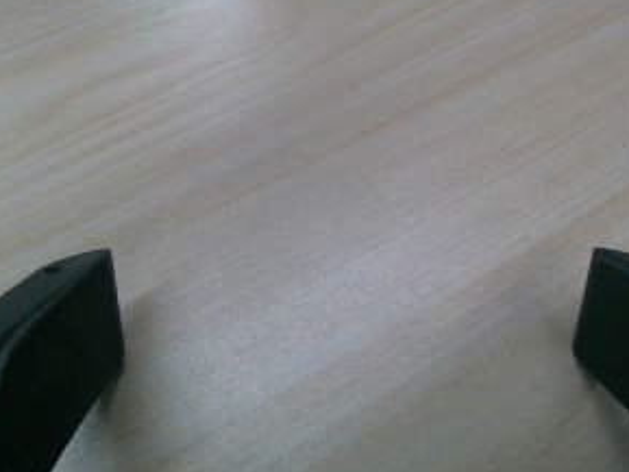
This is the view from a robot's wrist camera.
I want to know how far pixel (492, 368) is from the camera.
(a) 4 inches
(b) 2 inches
(c) 3 inches
(d) 6 inches
-> a
Less than 3 inches from the camera: is that where pixel (107, 38) is?
(a) Yes
(b) No
-> b
Tell me the distance from the viewpoint to pixel (477, 88). A rough figure will do.
-> 5 inches
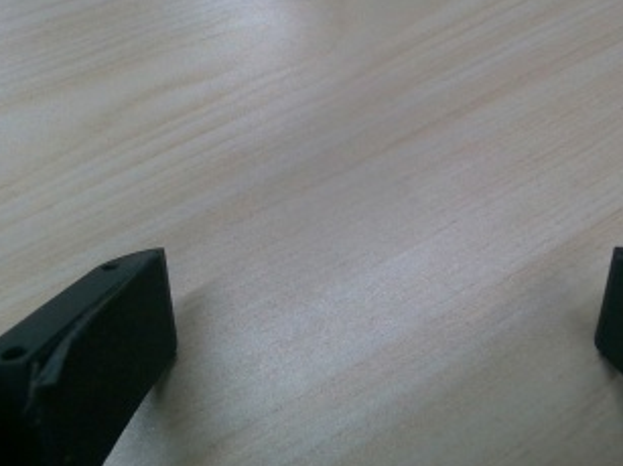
I want to know how far pixel (110, 175) is from the camera.
(a) 5 inches
(b) 1 inch
(c) 2 inches
-> a
Less than 7.1 inches from the camera: is that where pixel (289, 177) is?
(a) No
(b) Yes
-> b
Tell me the distance from the viewpoint to pixel (603, 225).
(a) 14 inches
(b) 4 inches
(c) 8 inches
-> b
